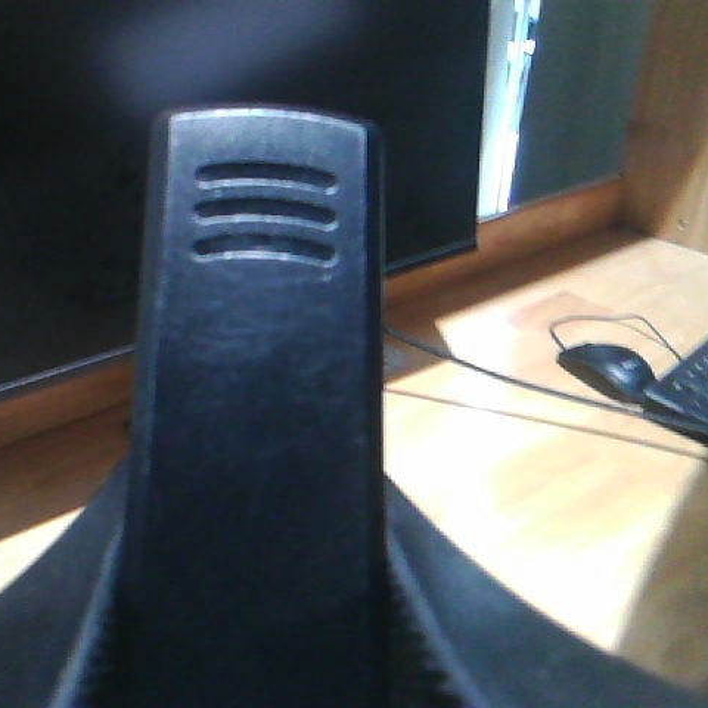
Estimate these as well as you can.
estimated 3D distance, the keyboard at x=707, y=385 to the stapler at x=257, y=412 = 0.791 m.
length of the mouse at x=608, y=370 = 0.102 m.
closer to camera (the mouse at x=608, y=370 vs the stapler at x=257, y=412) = The stapler.
